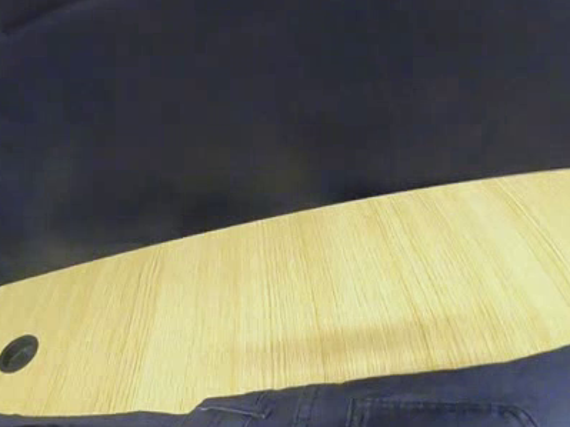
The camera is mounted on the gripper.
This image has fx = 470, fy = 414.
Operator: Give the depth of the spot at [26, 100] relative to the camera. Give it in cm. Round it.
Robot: The depth is 42 cm.
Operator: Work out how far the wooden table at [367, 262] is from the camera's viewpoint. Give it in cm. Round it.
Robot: The wooden table at [367, 262] sits about 41 cm away.
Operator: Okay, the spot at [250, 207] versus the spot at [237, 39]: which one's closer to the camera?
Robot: That's the spot at [237, 39].
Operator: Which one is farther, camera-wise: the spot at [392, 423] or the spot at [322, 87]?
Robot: It would be the spot at [322, 87].
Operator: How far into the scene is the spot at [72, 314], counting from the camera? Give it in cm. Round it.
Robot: 44 cm.
